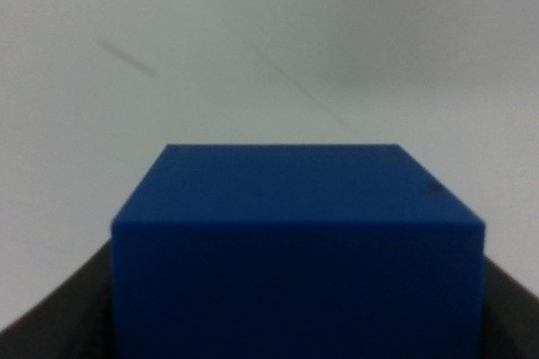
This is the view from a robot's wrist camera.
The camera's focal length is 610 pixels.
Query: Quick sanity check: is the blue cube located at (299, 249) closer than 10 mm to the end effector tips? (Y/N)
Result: N
